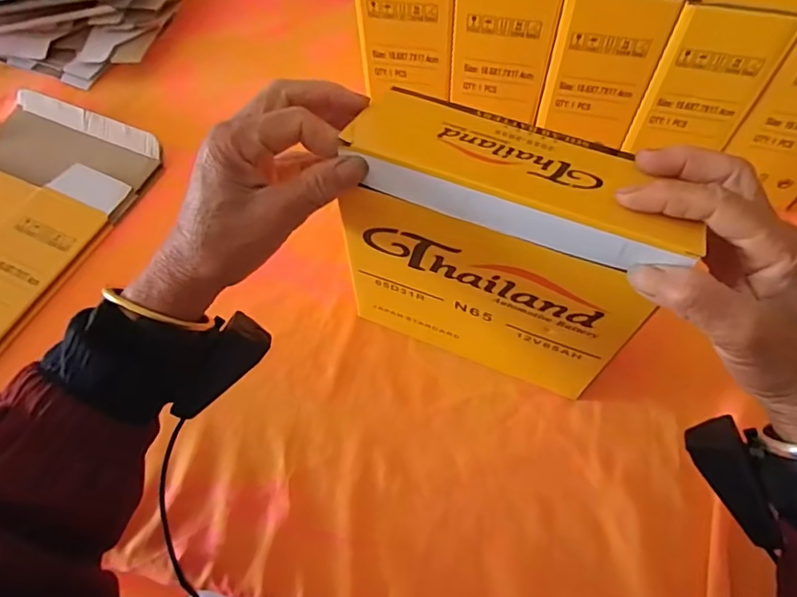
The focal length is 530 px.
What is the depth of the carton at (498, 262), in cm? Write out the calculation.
Edge pixels: (343, 130), (691, 265)
Actual size: about 25.5 cm
Size in the image = sqrt((691 - 343)^2 + (265 - 130)^2) = 373 px
Depth = focal length * actual size / size in the image = 530 * 25.5 / 373 = 36.2 cm
